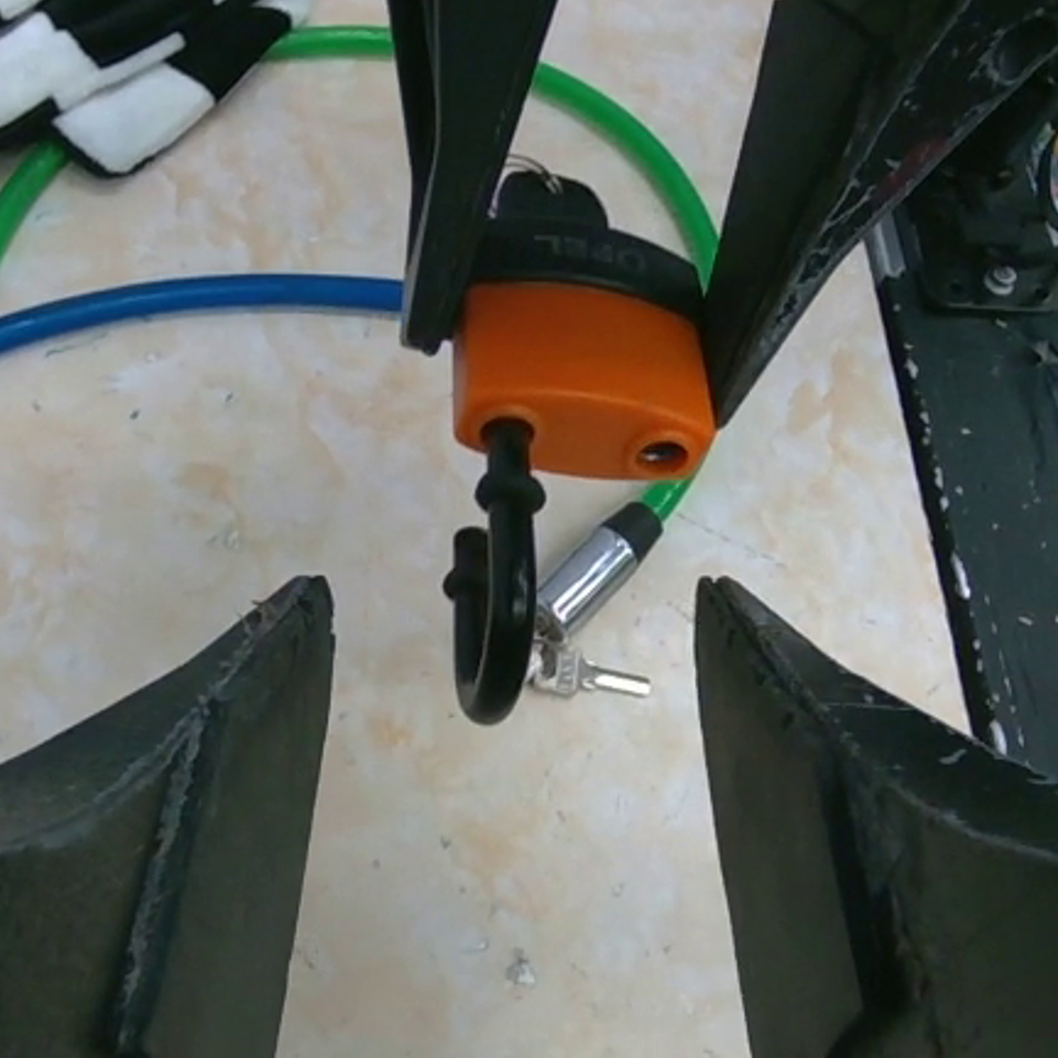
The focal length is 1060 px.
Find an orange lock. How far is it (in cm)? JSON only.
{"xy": [576, 361], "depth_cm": 16.5}
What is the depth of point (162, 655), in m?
0.350
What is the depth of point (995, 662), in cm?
38.9
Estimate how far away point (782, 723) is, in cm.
9.8
